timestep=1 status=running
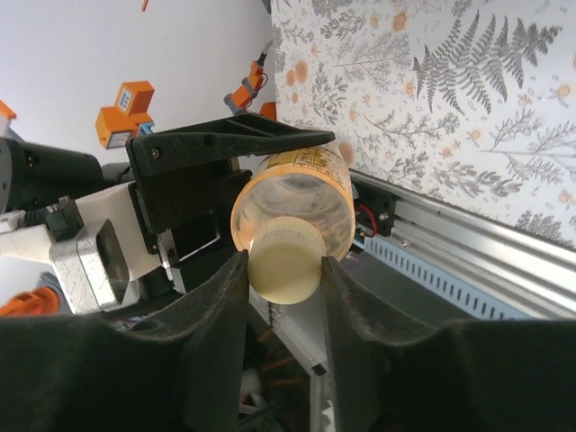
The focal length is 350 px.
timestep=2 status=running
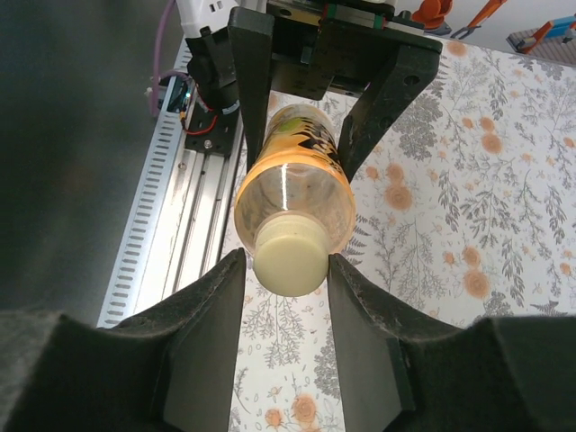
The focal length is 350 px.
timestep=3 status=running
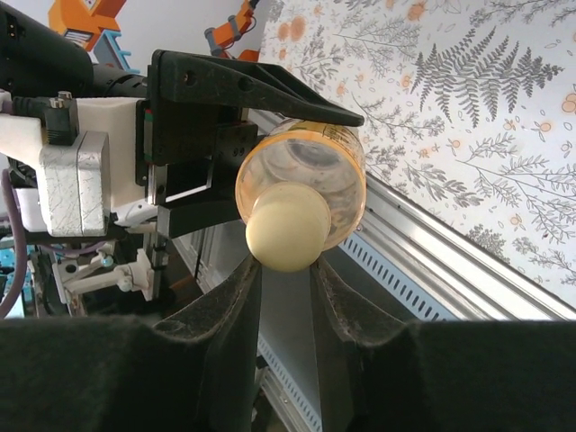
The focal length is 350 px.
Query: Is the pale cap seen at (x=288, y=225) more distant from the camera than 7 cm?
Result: yes
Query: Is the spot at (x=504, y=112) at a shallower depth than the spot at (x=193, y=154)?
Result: no
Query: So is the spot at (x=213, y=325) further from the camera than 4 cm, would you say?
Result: yes
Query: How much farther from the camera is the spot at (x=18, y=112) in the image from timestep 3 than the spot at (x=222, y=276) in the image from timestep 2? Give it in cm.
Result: 3.1
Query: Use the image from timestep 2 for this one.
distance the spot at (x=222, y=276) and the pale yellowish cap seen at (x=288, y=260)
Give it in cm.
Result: 3.2
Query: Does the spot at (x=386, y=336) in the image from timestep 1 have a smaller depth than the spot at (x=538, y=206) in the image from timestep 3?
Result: yes
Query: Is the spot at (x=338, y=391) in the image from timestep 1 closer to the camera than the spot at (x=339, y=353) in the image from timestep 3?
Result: no
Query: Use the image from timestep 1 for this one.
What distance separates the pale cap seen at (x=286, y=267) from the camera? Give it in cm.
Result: 13.5
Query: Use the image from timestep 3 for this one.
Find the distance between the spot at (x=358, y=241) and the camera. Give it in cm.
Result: 54.8
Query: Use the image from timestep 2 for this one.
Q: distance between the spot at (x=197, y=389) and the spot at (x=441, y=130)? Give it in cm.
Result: 64.2
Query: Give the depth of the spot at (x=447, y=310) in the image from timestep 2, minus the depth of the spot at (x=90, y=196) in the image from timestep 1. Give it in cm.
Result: 29.9
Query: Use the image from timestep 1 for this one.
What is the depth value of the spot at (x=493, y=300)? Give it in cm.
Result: 41.7
